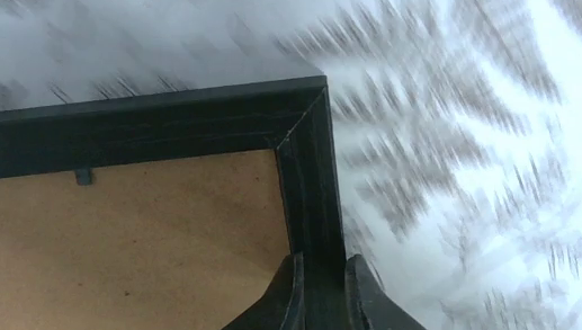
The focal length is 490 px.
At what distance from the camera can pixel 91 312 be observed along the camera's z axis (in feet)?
0.526

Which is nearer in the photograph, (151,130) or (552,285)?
(151,130)

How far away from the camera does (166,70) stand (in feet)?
0.453

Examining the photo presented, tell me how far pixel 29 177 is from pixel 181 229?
0.145 ft

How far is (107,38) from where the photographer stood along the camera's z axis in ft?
0.446

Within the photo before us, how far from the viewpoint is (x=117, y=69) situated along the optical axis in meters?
0.139

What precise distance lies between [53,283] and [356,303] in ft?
0.345

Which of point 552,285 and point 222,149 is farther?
point 552,285

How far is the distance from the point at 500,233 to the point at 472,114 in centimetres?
4.2

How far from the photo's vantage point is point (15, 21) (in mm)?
135

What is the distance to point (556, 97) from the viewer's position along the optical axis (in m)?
0.136

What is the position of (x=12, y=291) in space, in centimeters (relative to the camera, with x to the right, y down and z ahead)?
(-8.8, 4.0, 15.8)

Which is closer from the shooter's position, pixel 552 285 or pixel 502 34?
pixel 502 34

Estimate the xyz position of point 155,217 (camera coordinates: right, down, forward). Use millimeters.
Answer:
(-40, 16, 147)

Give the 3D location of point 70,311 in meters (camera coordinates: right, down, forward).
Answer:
(-0.072, 0.048, 0.160)

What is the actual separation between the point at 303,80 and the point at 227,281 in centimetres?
6.7

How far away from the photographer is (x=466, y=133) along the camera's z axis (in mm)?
141

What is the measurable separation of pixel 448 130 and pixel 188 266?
90mm

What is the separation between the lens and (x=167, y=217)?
0.484 ft

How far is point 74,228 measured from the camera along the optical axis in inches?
5.87

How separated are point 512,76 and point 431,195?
1.64 inches
